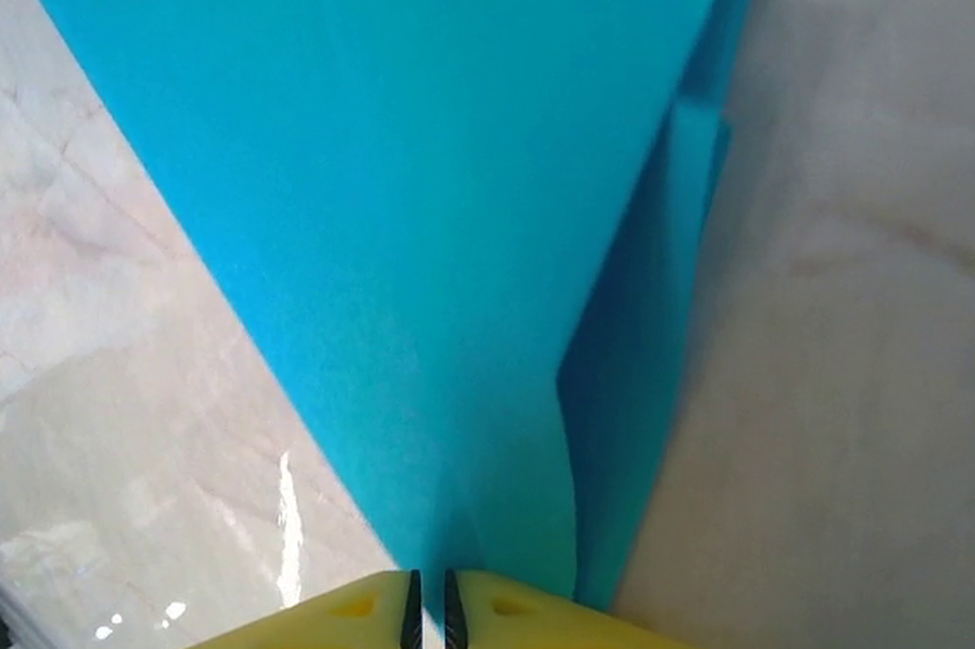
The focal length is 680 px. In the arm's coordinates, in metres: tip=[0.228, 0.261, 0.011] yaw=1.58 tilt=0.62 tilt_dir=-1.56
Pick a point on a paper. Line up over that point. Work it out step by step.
Paper: at (433, 191)
Spot straight below the gripper: (440, 597)
Offset right in the picture ≈ 0.000 m
Offset up in the picture ≈ 0.057 m
Picture right, in the arm's axes = (cos(yaw), sin(yaw)) = (cos(1.58), sin(1.58)) = (-0.009, 1.000)
Picture up, in the arm's axes = (-sin(yaw), cos(yaw)) = (-1.000, -0.009)
Move = offset right × picture right + offset up × picture up = 0.000 × (-0.009, 1.000) + 0.057 × (-1.000, -0.009) = (-0.057, -0.001) m
Goal = tip + move = (0.228, 0.261) + (-0.057, -0.001) = (0.171, 0.260) m
Distance to move = √((-0.057)² + (-0.001)²) = 0.057 m
Lined up before the move (within 0.02 m)? 0.057 ≥ 0.02, so no
